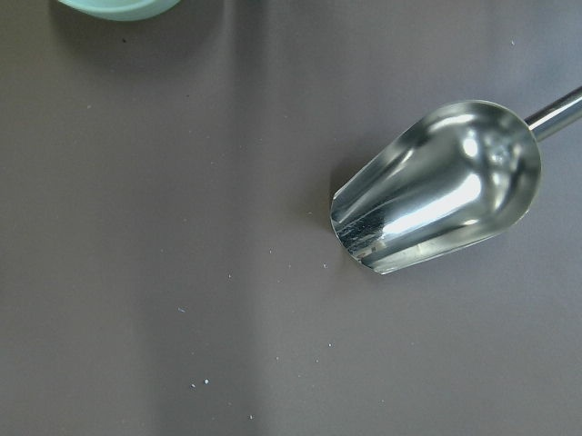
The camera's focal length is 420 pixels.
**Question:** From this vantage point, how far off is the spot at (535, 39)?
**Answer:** 32.2 cm

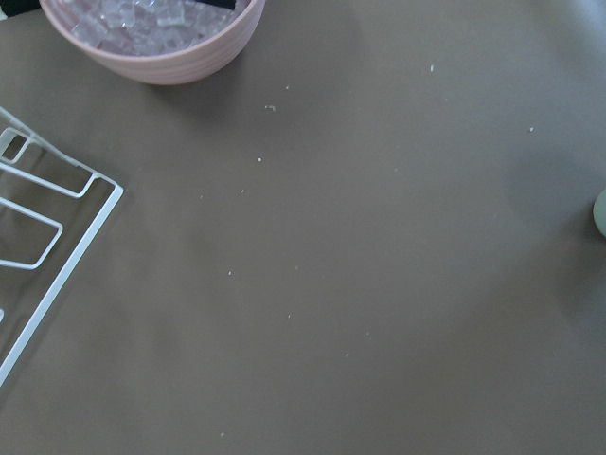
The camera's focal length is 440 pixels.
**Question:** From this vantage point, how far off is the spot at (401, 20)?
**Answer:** 45.7 cm

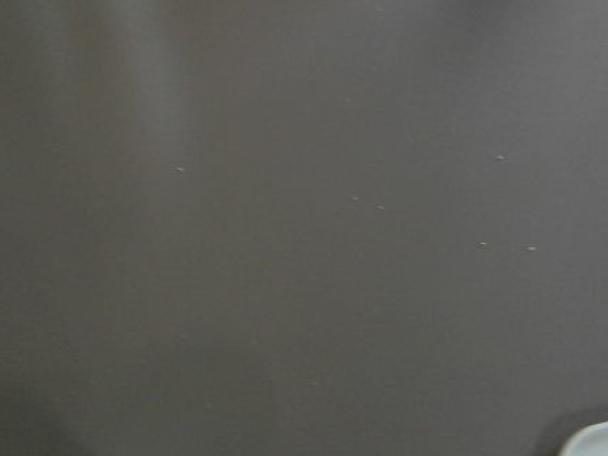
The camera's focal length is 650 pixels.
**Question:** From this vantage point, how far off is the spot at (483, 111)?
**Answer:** 42.8 cm

